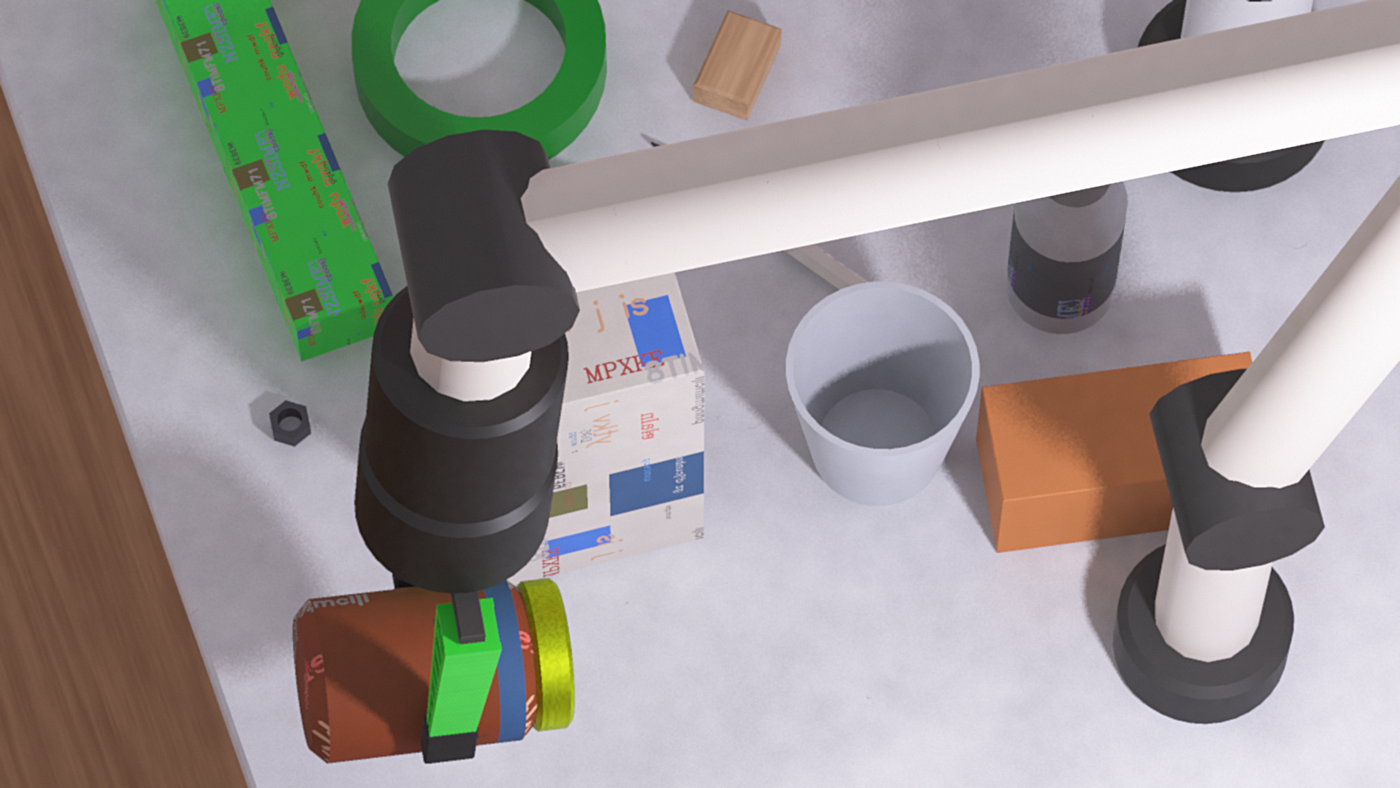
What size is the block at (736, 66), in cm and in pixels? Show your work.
True size: about 4.3 cm
Endpoints: (717, 109), (757, 20)
Apparent size = sqrt((757 - 717)^2 + (109 - 20)^2) = 98 px
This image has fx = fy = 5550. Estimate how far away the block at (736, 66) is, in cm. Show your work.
Distance = focal length * true size / apparent size = 5550 * 4.3 / 98 = 243.5 cm
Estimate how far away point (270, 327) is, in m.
2.371
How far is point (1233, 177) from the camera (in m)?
2.382
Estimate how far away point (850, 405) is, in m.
2.351
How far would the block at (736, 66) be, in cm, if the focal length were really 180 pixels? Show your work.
Distance = focal length * true size / apparent size = 180 * 4.3 / 98 = 7.9 cm
